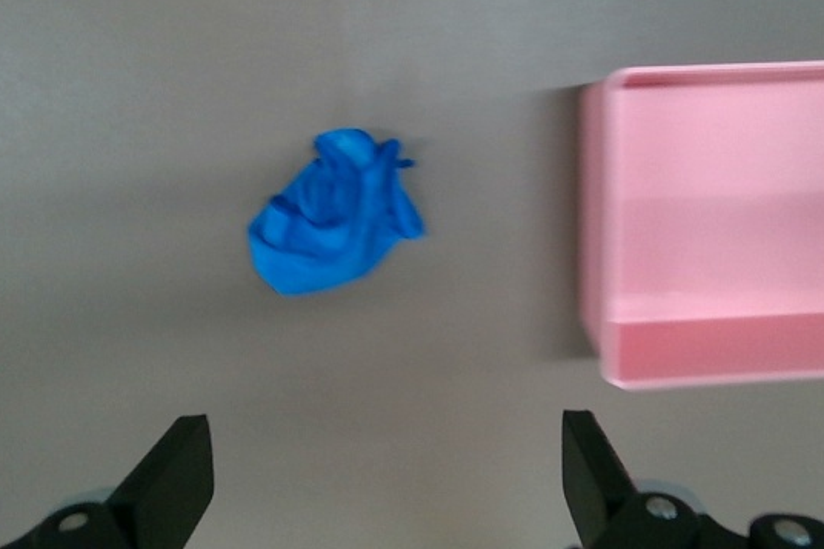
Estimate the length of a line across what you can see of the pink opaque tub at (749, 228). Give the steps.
Real size ≈ 25.3 cm
Edges: (743, 65), (755, 380)
Apparent size = √((755 − 743)² + (380 − 65)²) = 315 px
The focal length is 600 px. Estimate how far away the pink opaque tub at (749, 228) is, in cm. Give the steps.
Depth = focal length × real size ÷ apparent size = 600 × 25.3 ÷ 315 = 48.2 cm
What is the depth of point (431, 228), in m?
0.530
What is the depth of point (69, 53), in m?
0.492
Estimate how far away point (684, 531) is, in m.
0.098
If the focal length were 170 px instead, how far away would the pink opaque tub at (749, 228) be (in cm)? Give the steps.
Depth = focal length × real size ÷ apparent size = 170 × 25.3 ÷ 315 = 13.7 cm
